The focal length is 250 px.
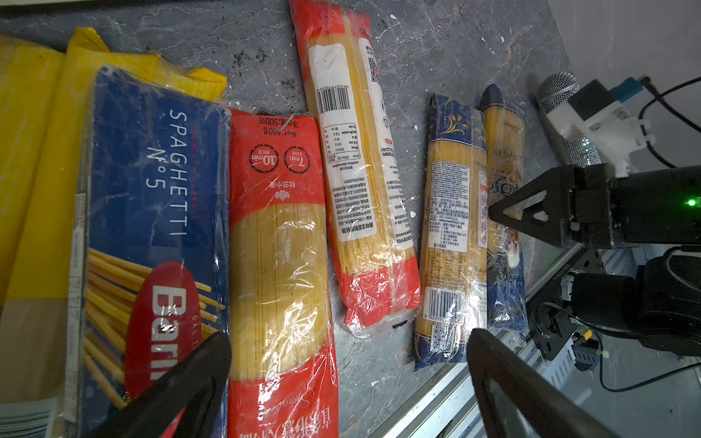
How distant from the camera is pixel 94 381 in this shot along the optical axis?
0.11 metres

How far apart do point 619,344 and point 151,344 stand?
23.96 inches

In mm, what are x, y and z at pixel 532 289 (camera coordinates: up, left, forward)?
(-102, -247, 332)

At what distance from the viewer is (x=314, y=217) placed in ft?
0.64

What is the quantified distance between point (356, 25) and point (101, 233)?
243mm

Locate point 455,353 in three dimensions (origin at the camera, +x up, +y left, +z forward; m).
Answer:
(-0.129, -0.101, 0.232)

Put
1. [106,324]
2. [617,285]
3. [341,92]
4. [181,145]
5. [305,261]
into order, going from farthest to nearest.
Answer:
[617,285], [341,92], [305,261], [181,145], [106,324]

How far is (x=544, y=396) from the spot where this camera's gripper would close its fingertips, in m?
0.06

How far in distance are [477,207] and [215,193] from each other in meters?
0.25

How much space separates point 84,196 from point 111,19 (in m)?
0.15

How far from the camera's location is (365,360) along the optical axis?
22.7cm

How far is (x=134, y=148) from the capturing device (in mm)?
126

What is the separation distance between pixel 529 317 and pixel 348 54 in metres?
0.36

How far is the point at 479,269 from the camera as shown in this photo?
25.1 cm

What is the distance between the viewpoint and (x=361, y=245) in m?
0.21

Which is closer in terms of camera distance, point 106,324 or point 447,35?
point 106,324

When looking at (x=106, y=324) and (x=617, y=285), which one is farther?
(x=617, y=285)

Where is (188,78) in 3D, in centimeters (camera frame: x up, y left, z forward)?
(8.7, 11.6, 17.6)

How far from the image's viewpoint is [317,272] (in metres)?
0.19

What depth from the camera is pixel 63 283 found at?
0.427 ft

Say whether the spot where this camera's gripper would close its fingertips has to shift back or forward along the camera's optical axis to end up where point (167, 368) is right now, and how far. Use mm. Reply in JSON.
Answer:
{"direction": "forward", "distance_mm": 31}

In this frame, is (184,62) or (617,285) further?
(617,285)

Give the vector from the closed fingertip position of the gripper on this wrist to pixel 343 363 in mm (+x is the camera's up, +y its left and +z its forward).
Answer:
(-78, 5, 124)

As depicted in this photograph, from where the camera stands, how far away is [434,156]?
0.882 ft

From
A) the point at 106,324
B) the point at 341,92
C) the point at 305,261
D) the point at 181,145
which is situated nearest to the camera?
the point at 106,324

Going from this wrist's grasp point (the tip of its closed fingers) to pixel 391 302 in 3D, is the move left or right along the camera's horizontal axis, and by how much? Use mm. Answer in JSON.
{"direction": "right", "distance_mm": 38}

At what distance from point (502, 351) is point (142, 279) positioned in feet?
0.52
